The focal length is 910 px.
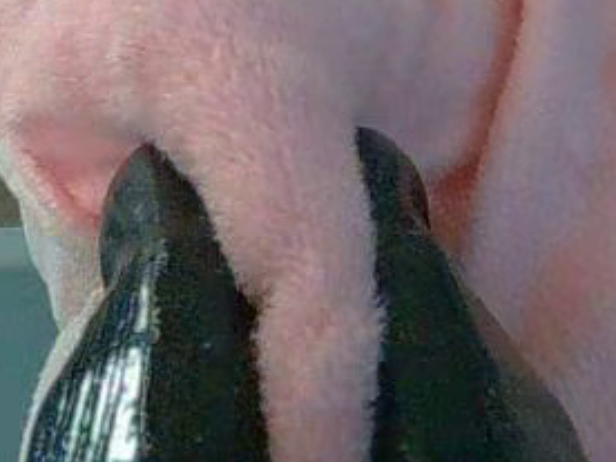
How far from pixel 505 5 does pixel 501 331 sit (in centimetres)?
6.4

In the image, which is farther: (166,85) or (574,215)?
(574,215)

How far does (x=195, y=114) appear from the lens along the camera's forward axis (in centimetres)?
7.5

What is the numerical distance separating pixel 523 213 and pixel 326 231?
44 millimetres

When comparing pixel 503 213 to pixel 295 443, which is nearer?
pixel 295 443

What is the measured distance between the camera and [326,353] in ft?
0.21

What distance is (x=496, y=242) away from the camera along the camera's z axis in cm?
10.3

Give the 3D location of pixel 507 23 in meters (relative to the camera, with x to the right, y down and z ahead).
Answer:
(0.026, -0.027, 0.118)

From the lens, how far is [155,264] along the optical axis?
0.213ft

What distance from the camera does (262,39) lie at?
7.8 centimetres

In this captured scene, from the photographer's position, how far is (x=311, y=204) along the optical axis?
0.07 m

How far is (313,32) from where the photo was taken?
0.274 ft

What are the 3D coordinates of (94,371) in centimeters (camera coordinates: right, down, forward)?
(-1.5, 1.0, 6.2)

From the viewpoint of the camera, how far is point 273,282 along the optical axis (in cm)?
6.6

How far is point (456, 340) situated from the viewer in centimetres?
6.4

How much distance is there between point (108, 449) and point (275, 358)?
0.50 inches

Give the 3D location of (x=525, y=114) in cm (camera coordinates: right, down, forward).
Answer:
(2.5, -1.4, 11.0)

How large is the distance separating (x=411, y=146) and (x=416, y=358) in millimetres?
45

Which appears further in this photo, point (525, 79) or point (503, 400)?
point (525, 79)

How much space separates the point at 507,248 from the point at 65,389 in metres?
0.06

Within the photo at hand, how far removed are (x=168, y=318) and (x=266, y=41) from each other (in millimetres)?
28
